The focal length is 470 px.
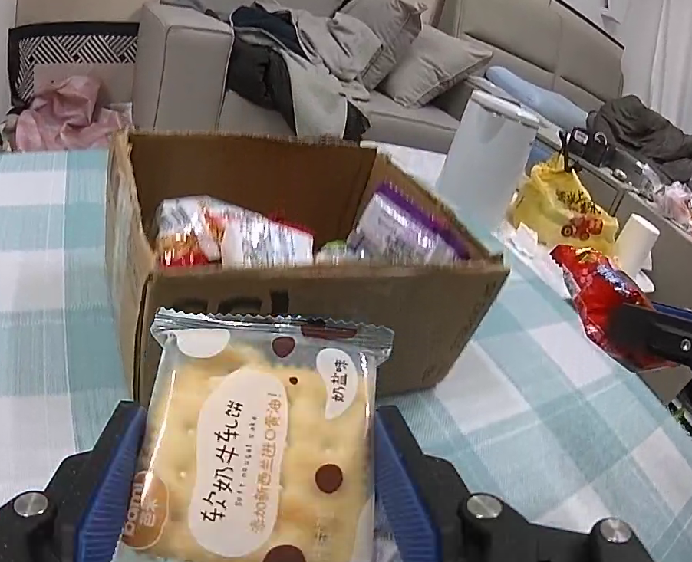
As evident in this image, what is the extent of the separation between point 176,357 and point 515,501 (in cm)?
29.6

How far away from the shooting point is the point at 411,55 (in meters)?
2.035

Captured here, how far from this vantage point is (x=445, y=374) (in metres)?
0.376

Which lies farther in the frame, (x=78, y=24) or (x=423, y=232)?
(x=78, y=24)

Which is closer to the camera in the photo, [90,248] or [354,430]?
[354,430]

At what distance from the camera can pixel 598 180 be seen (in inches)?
56.93

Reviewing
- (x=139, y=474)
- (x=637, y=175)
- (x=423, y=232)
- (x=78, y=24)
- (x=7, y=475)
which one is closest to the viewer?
(x=139, y=474)

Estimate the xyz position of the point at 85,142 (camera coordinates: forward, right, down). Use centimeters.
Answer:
(155.4, -97.5, -54.3)

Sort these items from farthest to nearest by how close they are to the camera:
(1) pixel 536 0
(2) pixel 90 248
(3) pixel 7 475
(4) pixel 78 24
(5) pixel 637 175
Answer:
(1) pixel 536 0 → (4) pixel 78 24 → (5) pixel 637 175 → (2) pixel 90 248 → (3) pixel 7 475

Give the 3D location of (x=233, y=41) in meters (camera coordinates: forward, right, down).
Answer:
(1.277, -0.314, -0.734)

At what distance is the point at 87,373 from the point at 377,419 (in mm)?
254

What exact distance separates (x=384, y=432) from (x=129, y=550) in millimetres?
62

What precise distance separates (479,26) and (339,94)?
1.788 m

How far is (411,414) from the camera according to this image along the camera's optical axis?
349 millimetres

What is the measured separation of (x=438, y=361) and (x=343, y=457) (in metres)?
0.264

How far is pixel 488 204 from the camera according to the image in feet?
3.204

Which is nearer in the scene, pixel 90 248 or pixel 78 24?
pixel 90 248

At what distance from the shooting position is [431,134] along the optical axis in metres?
1.932

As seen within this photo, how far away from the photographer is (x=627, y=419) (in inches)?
16.83

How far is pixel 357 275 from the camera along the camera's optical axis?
0.829 feet

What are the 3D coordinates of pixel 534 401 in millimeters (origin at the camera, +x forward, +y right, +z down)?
(407, 179, 109)

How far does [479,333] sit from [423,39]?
6.638 feet

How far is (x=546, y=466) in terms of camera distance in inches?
13.53
